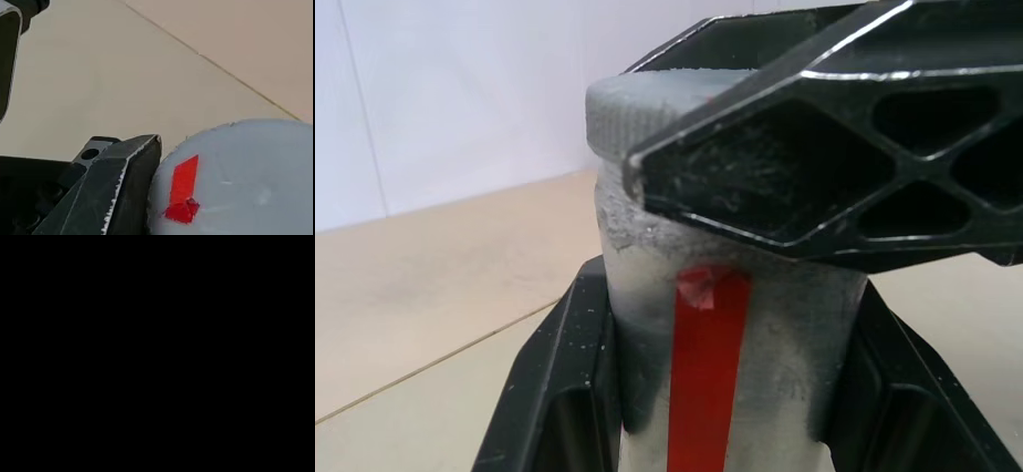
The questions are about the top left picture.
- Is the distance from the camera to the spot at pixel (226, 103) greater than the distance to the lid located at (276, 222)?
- yes
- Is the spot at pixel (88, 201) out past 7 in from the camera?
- no
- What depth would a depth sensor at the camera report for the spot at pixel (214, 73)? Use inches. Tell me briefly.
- It's roughly 17.4 in from the lens.
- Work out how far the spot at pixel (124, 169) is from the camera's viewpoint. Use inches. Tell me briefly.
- Close to 3.1 in.
